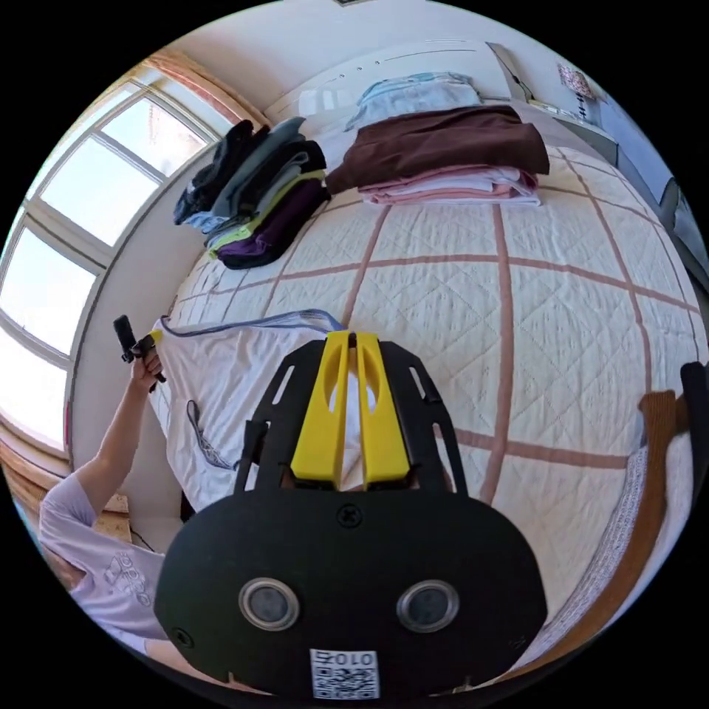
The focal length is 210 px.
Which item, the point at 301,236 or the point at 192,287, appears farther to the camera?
the point at 192,287

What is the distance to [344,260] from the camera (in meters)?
0.293

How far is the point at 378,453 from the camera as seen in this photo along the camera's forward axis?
0.210 ft

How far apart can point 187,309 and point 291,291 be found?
657mm

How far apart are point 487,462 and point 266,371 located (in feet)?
0.955

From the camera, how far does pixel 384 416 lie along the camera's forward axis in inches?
2.96

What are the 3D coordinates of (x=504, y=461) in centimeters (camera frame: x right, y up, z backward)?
(12.1, -8.0, -12.9)

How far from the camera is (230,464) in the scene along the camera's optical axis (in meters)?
0.262

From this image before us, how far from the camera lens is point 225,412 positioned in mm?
307

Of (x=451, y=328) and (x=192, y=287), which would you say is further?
(x=192, y=287)

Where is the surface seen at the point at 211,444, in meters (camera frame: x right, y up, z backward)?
(-0.254, -0.147, -0.301)

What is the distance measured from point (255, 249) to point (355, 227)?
261 mm

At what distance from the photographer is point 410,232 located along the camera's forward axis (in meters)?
0.253

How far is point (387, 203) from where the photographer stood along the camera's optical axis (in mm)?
289

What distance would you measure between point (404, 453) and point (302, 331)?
243 mm

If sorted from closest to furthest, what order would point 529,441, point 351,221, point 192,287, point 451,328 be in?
1. point 529,441
2. point 451,328
3. point 351,221
4. point 192,287

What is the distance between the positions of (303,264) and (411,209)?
20.7 cm

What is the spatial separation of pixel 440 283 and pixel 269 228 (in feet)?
1.212

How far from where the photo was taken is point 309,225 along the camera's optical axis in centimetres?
39.3

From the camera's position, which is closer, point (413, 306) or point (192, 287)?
point (413, 306)

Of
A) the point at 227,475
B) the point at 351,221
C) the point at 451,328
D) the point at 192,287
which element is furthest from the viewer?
the point at 192,287

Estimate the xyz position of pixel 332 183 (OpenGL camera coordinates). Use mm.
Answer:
(-33, 277, -252)

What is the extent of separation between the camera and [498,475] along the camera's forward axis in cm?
12.8
